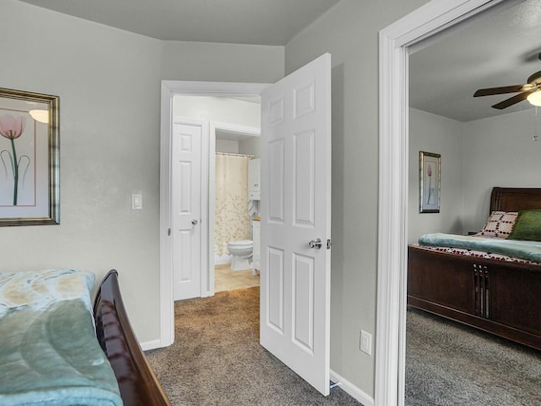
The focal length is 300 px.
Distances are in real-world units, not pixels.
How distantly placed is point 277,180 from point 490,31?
5.91 ft

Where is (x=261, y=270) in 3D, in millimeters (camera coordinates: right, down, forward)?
(-70, 551, 2478)

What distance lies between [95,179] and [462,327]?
3.38m

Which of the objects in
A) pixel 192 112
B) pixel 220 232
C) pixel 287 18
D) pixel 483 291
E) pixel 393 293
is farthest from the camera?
pixel 220 232

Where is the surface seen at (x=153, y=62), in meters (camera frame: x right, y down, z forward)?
(-0.91, -1.10, 2.37)

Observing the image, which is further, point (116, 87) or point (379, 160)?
point (116, 87)

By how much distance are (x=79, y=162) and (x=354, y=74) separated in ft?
6.30

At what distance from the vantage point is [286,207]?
2.10m

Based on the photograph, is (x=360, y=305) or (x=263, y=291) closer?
(x=360, y=305)

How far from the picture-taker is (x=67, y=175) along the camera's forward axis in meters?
2.08

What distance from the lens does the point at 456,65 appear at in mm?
2660

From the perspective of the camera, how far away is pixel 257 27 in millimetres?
2203

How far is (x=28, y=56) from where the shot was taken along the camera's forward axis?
6.40ft

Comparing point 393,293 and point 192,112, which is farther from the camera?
point 192,112

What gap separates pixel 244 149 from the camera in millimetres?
5896

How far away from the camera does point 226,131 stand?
3830 mm

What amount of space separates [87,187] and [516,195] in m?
4.55

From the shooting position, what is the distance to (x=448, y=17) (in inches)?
52.8

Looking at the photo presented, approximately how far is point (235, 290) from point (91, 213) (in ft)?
7.20

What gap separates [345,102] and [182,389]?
204cm

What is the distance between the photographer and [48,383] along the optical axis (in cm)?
59

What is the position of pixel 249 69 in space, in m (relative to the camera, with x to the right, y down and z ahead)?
(-0.17, -1.09, 2.48)

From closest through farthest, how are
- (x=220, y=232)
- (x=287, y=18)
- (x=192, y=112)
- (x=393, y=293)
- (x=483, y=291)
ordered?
(x=393, y=293) → (x=287, y=18) → (x=483, y=291) → (x=192, y=112) → (x=220, y=232)
